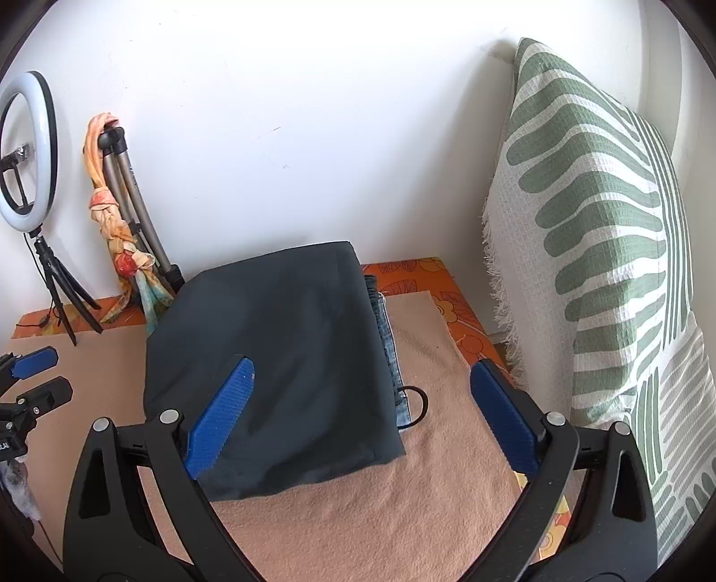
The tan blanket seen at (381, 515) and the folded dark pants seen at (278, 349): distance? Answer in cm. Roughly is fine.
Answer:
19 centimeters
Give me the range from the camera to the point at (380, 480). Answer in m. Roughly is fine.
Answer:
0.22 meters
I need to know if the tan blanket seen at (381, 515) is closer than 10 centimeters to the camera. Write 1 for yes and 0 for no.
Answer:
0
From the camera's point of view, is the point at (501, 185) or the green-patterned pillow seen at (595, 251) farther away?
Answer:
the point at (501, 185)
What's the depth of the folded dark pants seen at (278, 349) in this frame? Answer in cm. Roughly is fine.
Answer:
25 centimeters
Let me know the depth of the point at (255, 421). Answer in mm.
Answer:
199 millimeters
